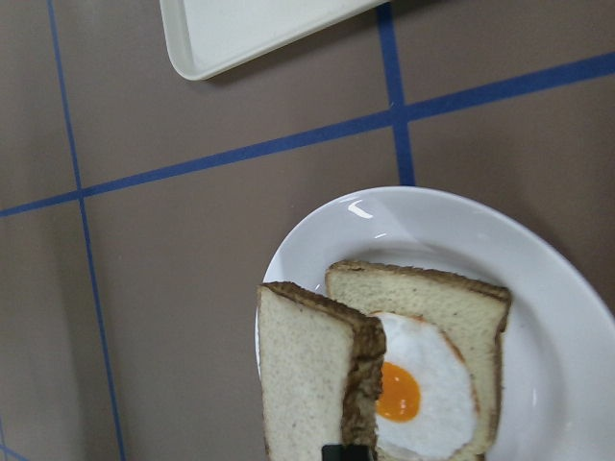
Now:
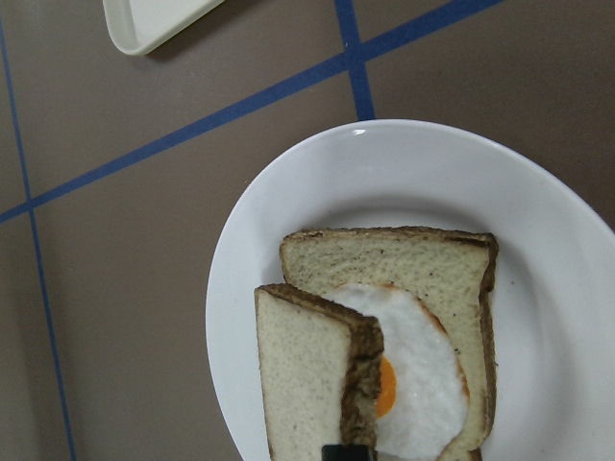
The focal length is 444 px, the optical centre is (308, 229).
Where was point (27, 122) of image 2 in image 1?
[78, 119]
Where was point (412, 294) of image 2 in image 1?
[438, 327]
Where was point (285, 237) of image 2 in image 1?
[331, 267]
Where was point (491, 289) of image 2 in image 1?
[504, 330]
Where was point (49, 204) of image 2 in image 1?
[100, 197]
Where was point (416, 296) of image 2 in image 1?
[441, 329]
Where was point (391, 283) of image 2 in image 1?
[420, 316]
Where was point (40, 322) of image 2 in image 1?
[88, 301]
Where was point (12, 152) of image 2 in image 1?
[62, 144]
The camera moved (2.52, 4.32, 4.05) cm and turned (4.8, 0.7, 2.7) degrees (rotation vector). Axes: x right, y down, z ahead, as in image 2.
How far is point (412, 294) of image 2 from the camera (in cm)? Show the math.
In image 1: (438, 327)
Lens distortion: small
Without the rotation = (438, 327) rotated by (-4.8, -0.7, -2.7) degrees = (440, 360)
Shift in y = 360 - 294 = 66 px
Pixels from centre = 360 - 229 = 131 px
Depth = (focal length * move down - pixels from centre * move ahead) / shift = (444 * 4.32 - 131 * 4.05) / 66 = (1918.08 - 530.55) / 66 = 1387.53 / 66 = 21.0 cm
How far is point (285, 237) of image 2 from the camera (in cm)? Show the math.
In image 1: (331, 267)
Lens distortion: small
Without the rotation = (331, 267) rotated by (-4.8, -0.7, -2.7) degrees = (328, 304)
Shift in y = 304 - 237 = 67 px
Pixels from centre = 304 - 229 = 75 px
Depth = (focal length * move down - pixels from centre * move ahead) / shift = (444 * 4.32 - 75 * 4.05) / 67 = (1918.08 - 303.75) / 67 = 1614.33 / 67 = 24.1 cm
